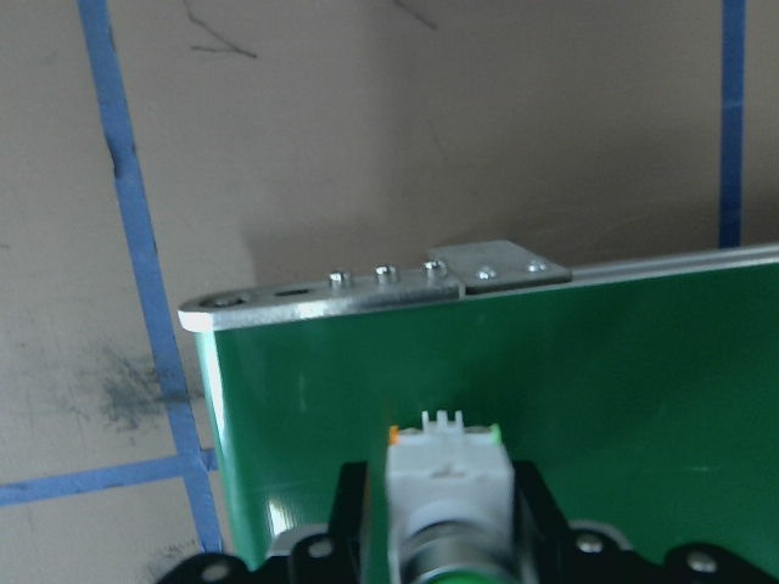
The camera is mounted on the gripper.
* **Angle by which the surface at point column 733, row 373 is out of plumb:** 89°
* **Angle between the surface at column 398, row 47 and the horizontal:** 0°
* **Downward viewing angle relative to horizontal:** 76°
